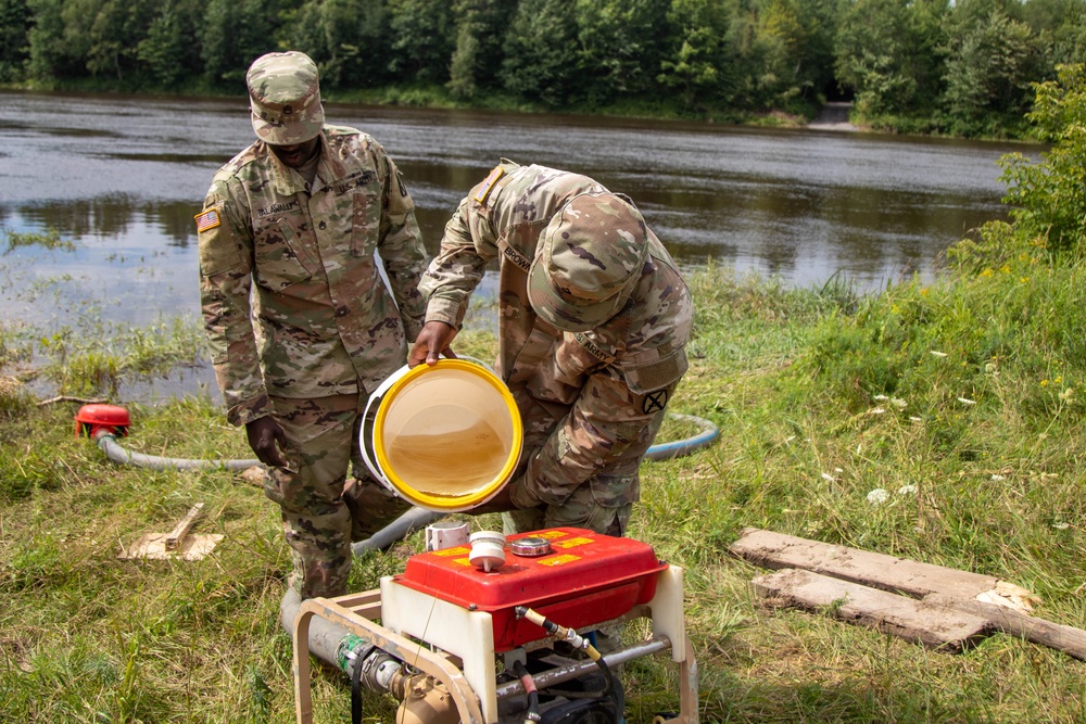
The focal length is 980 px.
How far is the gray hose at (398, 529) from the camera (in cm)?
402.7
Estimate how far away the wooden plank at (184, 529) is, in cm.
414.5
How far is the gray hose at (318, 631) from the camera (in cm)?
268.2
